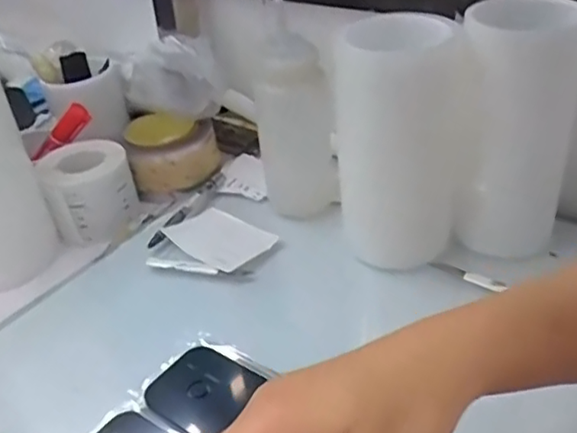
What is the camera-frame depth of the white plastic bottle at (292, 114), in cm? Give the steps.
Opposite edges: (285, 31), (305, 217)
Physical size across the view ≈ 18.4 cm
Size in the image = √((305 − 285)² + (217 − 31)²) = 187 px
Focal length ≈ 600 px
Depth = focal length × physical size ÷ size in the image = 600 × 18.4 ÷ 187 = 59.0 cm
